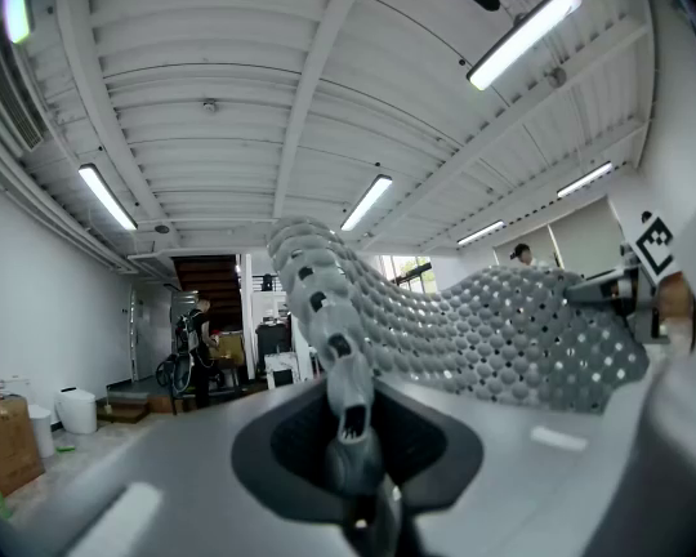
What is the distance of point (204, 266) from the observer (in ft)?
10.38

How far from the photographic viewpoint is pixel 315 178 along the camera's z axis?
2149 millimetres

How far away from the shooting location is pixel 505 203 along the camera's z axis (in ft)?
9.43

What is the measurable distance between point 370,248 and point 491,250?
2987 mm

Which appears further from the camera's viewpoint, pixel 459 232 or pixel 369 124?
pixel 459 232

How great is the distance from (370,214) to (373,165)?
112.8 cm

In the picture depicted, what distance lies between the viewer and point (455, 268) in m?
4.91

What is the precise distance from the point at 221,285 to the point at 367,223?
124.96 inches

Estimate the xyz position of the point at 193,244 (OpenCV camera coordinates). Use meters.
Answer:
(-2.519, -0.561, 2.666)

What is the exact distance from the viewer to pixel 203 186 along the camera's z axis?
1800 mm

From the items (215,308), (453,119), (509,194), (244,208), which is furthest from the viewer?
(215,308)

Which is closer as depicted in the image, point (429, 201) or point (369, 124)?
point (369, 124)

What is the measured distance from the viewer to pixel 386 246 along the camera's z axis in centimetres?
434.3

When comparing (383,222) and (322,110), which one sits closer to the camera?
(322,110)

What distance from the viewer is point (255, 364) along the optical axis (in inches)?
117.52

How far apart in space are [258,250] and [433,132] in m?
3.11

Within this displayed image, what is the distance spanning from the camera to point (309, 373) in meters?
2.93

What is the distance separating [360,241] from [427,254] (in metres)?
1.91

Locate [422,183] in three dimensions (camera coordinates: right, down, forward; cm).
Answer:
(103.6, -132.6, 246.7)

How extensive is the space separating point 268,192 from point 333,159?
3.016ft

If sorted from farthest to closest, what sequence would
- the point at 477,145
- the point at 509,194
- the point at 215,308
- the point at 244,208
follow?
the point at 215,308
the point at 509,194
the point at 244,208
the point at 477,145

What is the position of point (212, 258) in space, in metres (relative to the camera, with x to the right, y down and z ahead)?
(-2.568, -0.379, 3.223)

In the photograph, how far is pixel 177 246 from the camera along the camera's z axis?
253.7 centimetres
